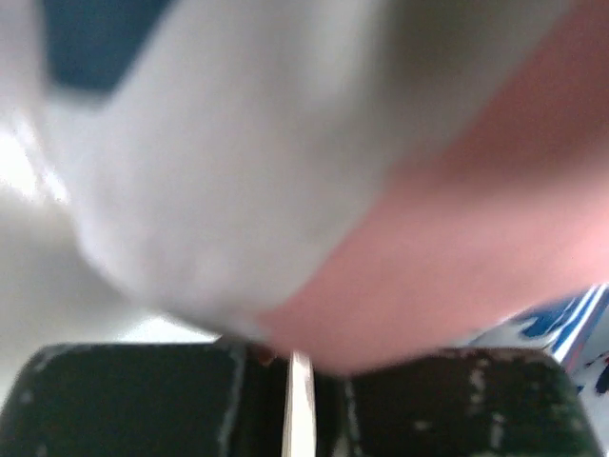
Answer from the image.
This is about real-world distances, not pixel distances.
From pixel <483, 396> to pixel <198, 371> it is 1 in.
